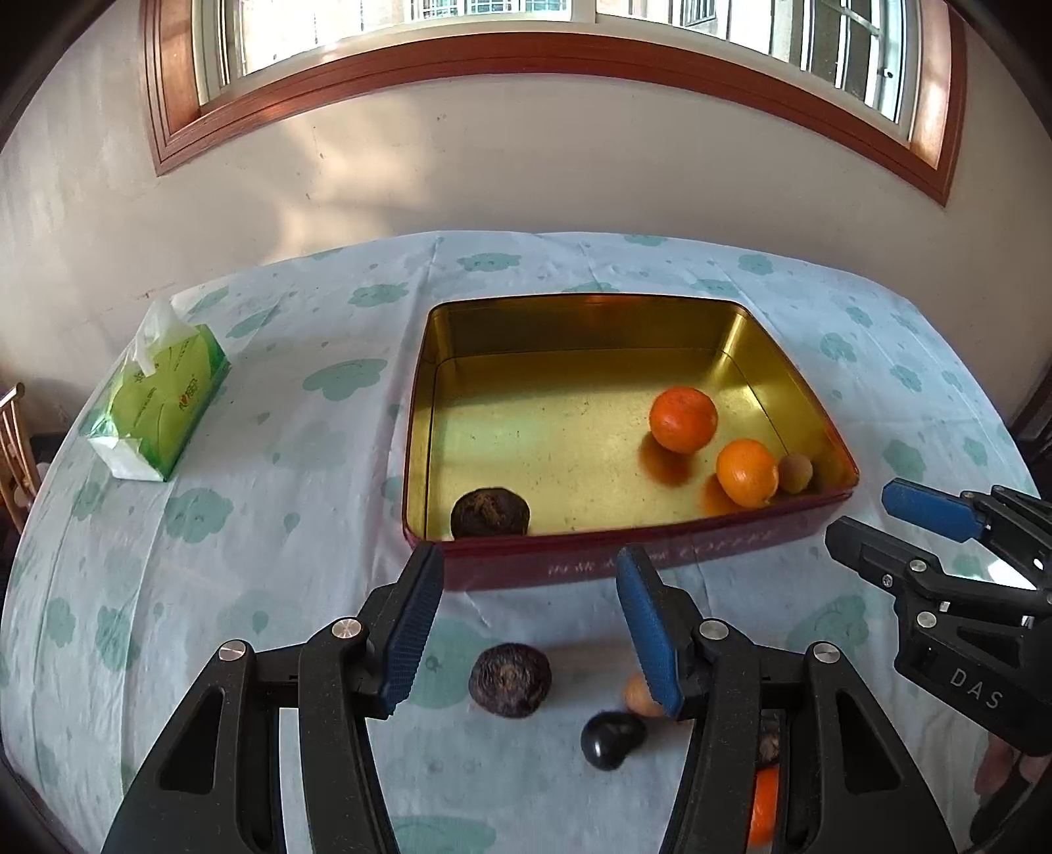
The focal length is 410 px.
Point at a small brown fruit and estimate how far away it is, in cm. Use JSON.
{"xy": [796, 473], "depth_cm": 20.7}
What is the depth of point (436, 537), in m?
0.20
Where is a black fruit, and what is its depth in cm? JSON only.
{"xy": [612, 740], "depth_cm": 12.4}
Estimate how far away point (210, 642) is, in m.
0.15
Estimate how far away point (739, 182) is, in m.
0.47
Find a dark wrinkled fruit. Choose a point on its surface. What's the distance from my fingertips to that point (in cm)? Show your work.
Where the fingertips would meet: pixel (527, 549), depth ≈ 13.1 cm
Dark wrinkled fruit: pixel (490, 513), depth ≈ 18.3 cm
Forward = object depth - fingertip depth = 18.3 - 13.1 = 5.2 cm
Right of the fingertips ≈ -1.7 cm
Down from the fingertips ≈ -0.3 cm
Total distance = sqrt(forward^2 + right^2 + down^2) = sqrt(5.2^2 + (-1.7)^2 + (-0.3)^2) = 5.5 cm
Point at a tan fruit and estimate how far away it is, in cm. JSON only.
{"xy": [638, 697], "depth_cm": 13.6}
